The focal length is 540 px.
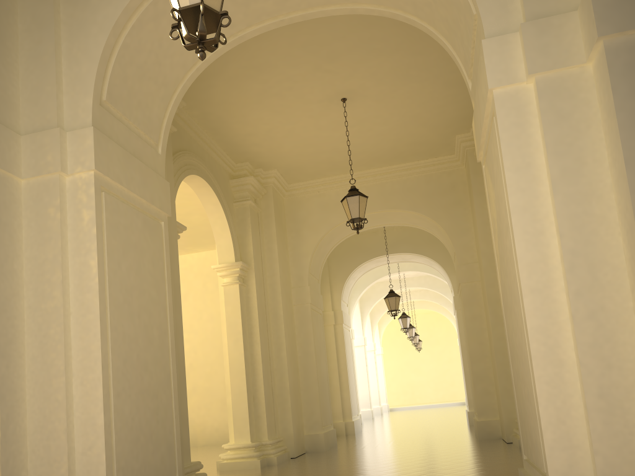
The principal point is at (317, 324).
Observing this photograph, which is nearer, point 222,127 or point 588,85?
point 588,85

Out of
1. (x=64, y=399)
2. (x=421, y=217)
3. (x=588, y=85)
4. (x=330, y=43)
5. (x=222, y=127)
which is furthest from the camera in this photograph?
(x=421, y=217)

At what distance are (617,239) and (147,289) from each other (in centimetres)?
440

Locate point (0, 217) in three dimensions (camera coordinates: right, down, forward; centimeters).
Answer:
(-282, -96, 483)

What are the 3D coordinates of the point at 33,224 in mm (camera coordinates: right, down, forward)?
(-2648, -937, 5057)

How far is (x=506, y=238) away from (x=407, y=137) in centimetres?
781

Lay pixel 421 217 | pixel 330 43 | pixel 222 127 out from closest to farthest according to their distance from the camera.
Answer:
pixel 330 43, pixel 222 127, pixel 421 217

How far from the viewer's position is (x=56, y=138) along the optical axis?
16.6 ft

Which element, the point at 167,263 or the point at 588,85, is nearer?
the point at 588,85

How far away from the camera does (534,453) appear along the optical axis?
4496mm

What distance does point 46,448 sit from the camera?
4.77 metres

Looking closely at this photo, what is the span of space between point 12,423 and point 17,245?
1616 mm

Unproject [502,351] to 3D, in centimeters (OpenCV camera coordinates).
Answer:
(383, 55, 1123)

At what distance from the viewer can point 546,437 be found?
3.96 meters

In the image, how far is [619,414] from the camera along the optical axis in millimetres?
3780

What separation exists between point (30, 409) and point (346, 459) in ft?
23.1

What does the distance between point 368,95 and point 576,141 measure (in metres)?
6.50

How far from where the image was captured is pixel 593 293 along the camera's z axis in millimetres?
3901

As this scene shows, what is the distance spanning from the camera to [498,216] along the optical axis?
4.86 meters

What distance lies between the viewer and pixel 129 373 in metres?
5.26

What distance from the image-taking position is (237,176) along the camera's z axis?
1224cm

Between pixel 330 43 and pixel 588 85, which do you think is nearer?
pixel 588 85

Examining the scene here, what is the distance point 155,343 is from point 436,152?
9050mm
